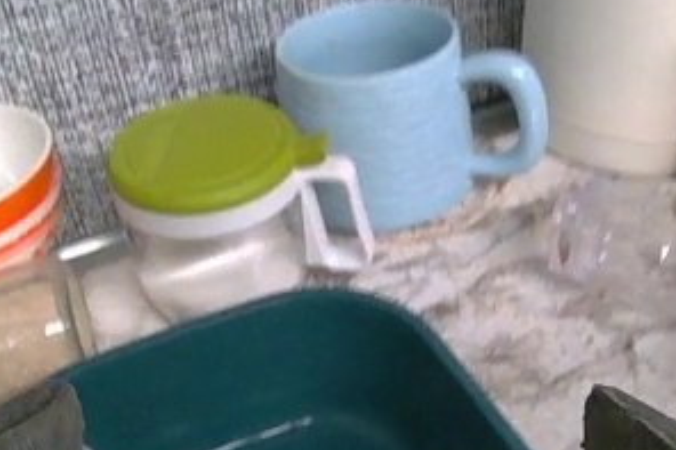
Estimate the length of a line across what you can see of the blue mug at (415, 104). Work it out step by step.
Real size ≈ 11.8 cm
Endpoints: (361, 0), (465, 198)
Apparent size = √((465 - 361)² + (198 - 0)²) = 224 px
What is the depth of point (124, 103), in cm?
49.4
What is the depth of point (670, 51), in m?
0.427
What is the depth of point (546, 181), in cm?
48.9
